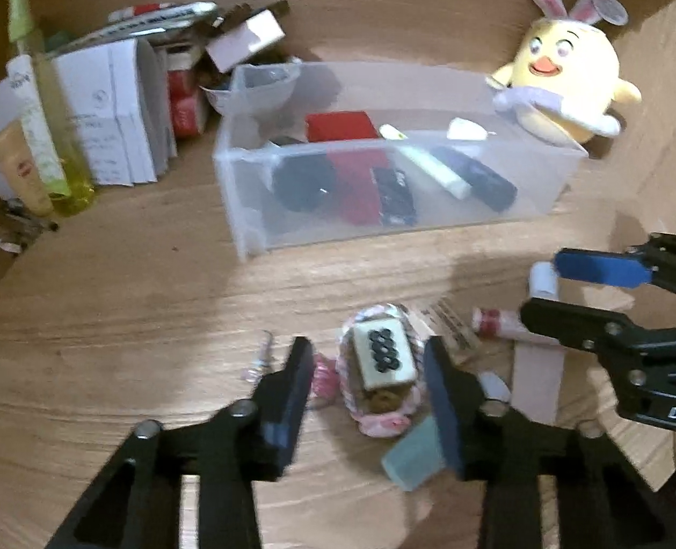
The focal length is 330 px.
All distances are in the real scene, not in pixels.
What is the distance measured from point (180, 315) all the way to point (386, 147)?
14.6 centimetres

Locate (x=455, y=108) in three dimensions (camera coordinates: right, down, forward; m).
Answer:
(0.122, -0.177, 0.302)

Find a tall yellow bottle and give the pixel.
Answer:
(48,109)

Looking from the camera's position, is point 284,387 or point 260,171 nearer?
point 284,387

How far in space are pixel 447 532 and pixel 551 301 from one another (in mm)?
115

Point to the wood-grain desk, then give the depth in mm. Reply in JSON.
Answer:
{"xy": [128, 302], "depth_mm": 177}

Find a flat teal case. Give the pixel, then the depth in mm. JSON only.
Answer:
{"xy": [415, 452], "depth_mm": 123}

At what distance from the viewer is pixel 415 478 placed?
4.58 inches

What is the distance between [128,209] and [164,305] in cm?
11.2

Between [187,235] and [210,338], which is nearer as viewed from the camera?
[210,338]

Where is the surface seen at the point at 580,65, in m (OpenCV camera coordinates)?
(0.264, -0.233, 0.236)

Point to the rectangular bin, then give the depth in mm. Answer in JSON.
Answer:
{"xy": [397, 195], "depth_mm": 190}

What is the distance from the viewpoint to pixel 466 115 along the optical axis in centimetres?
31.1

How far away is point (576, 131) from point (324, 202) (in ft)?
1.04

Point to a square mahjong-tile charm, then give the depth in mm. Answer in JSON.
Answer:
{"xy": [382, 353], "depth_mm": 148}

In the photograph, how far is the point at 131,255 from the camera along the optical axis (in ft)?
0.66

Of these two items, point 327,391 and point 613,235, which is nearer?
point 327,391

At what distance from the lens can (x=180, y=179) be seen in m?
0.26

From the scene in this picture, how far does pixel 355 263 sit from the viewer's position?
20.3 centimetres

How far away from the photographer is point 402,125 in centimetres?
31.1

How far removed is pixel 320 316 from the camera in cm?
17.9

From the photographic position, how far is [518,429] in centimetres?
6.4
